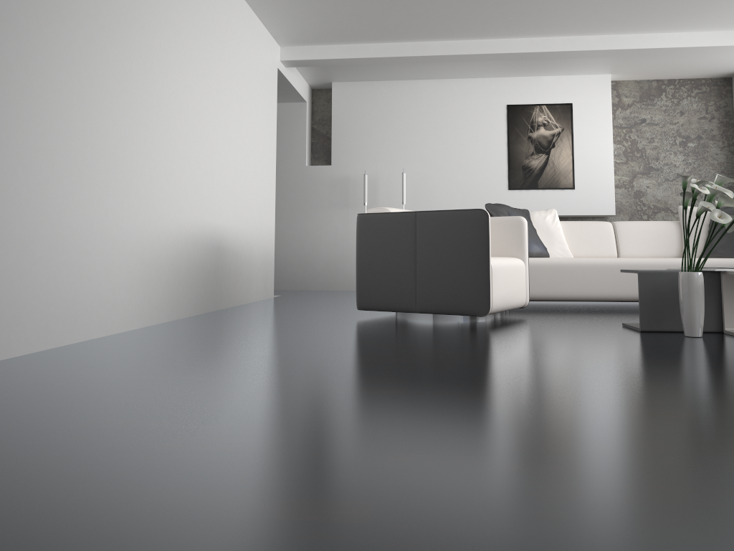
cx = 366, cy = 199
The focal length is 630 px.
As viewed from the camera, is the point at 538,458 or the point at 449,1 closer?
the point at 538,458

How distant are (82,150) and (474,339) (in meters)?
1.98

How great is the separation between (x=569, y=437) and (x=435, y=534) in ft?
1.89

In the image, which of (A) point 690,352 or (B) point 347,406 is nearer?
(B) point 347,406

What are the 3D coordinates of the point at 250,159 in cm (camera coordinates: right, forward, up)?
(-99, 535, 34)

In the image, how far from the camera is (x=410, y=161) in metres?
7.46

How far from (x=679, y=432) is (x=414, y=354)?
1205mm

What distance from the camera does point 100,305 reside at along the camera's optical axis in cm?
297

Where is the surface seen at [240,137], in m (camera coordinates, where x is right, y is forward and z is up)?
(-1.02, 5.09, 0.50)

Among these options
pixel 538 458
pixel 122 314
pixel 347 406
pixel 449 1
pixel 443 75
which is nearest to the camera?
pixel 538 458

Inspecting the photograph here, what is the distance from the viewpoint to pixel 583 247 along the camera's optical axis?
5.34 metres

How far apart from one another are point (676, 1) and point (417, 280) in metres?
3.43

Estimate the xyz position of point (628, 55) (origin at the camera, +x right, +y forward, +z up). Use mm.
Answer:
(2557, 6177, 1409)

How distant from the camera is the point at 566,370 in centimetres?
212

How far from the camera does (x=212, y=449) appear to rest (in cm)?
123

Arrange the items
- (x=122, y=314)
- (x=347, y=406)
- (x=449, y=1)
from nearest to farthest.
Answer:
(x=347, y=406) < (x=122, y=314) < (x=449, y=1)

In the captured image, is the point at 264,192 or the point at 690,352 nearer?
the point at 690,352

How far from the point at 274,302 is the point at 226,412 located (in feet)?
12.8

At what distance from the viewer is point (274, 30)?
5921 millimetres

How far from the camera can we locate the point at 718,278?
128 inches

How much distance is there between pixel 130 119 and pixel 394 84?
15.3ft

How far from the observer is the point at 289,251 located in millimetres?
7521

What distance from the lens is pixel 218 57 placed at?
181 inches
